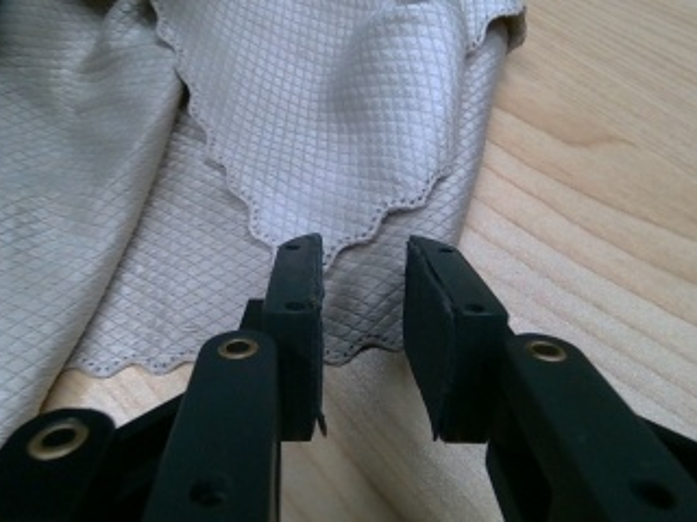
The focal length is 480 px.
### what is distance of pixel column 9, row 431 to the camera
9.8 cm

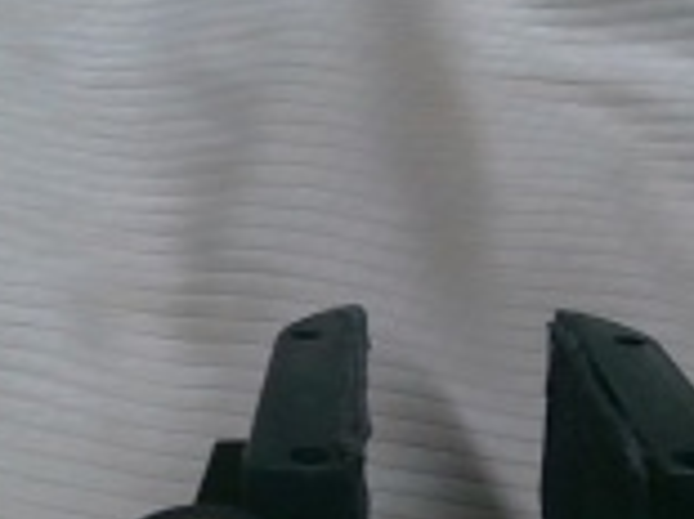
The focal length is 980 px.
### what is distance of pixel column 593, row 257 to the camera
13.5 cm

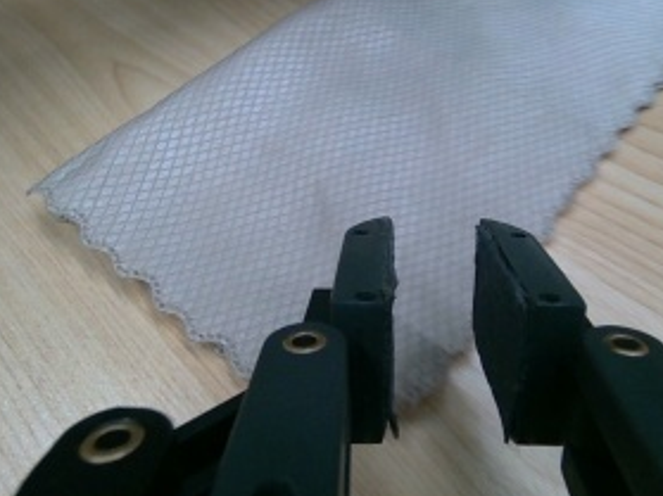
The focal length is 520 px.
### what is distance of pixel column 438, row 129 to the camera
16.4 cm

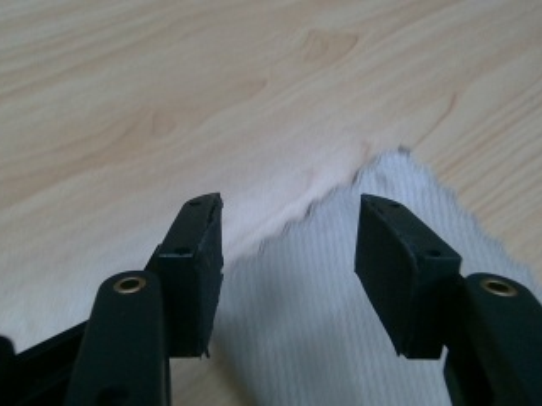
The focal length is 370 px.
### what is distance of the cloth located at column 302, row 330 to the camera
13.6 cm

